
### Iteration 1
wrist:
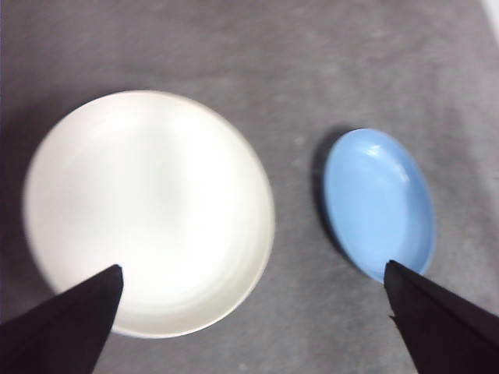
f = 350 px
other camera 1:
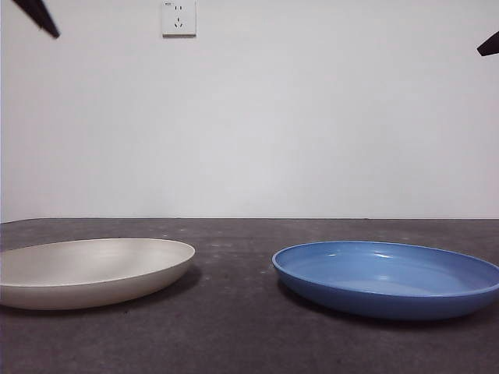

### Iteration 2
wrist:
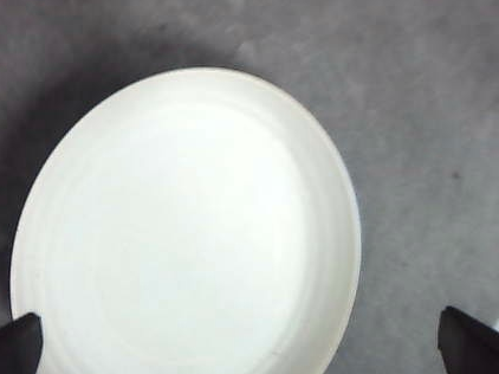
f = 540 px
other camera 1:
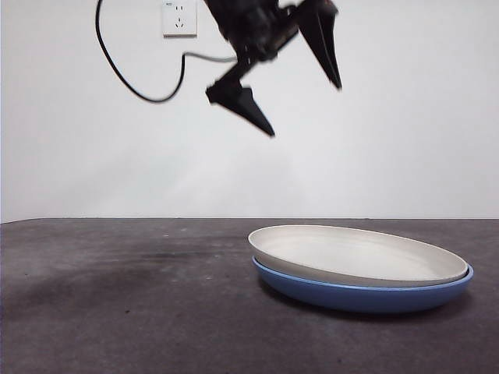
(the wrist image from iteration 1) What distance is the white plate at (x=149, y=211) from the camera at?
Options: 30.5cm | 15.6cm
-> 30.5cm
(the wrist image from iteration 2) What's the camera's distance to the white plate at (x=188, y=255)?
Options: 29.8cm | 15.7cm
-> 29.8cm
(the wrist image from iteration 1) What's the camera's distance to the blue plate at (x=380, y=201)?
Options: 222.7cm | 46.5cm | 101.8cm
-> 46.5cm
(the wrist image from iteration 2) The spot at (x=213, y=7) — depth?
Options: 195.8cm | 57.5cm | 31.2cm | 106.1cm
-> 31.2cm
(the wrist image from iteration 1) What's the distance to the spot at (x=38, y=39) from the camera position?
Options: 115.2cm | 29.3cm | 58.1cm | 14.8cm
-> 29.3cm
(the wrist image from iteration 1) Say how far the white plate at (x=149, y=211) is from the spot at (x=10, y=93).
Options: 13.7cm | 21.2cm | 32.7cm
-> 13.7cm
